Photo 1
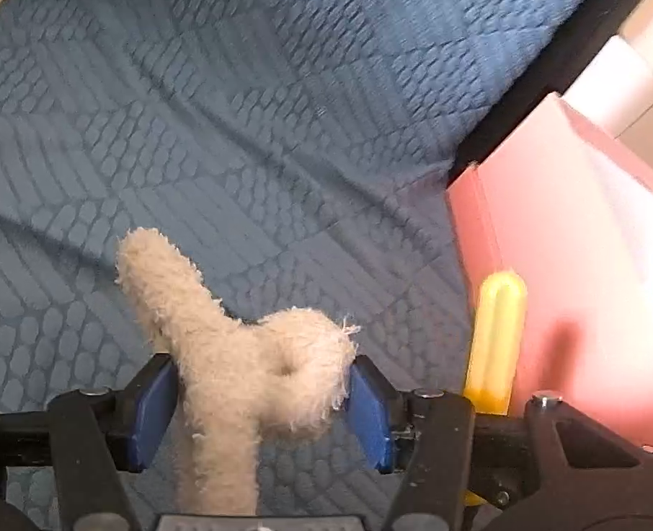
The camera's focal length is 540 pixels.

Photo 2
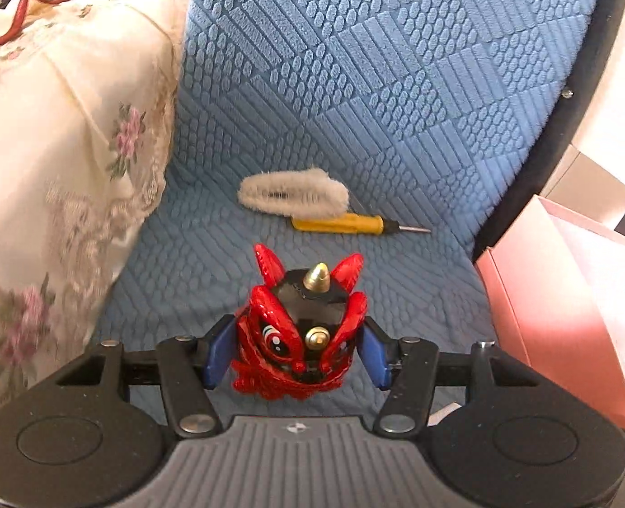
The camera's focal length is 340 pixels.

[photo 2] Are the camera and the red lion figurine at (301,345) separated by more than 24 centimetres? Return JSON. {"estimate": false}
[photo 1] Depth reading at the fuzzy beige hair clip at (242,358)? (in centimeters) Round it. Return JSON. {"estimate_cm": 14}
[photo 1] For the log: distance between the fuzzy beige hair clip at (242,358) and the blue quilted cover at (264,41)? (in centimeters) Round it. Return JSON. {"estimate_cm": 29}
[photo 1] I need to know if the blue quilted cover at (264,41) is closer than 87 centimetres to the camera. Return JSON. {"estimate": true}
